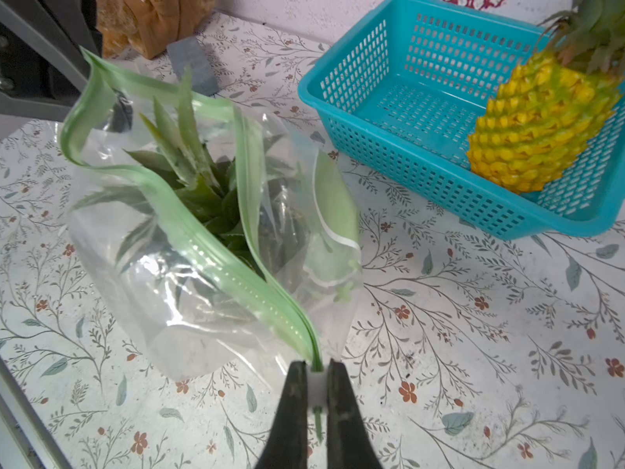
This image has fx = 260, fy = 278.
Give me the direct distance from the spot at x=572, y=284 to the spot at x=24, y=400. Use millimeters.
659
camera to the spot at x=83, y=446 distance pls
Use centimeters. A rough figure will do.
30
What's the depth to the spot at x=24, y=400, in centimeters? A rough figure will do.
32
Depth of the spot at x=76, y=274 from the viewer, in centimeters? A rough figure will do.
39
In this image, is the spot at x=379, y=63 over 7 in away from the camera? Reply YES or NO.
YES
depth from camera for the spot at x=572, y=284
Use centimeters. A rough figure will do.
30
